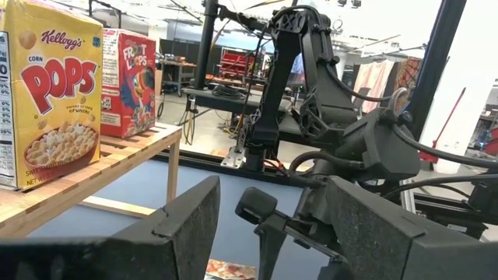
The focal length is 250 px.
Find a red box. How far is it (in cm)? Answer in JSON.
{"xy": [128, 63], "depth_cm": 28.7}
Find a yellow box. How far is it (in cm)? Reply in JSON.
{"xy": [50, 37], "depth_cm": 16.5}
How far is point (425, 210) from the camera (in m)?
0.628
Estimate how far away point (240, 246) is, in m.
0.402
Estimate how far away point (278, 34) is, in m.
0.501
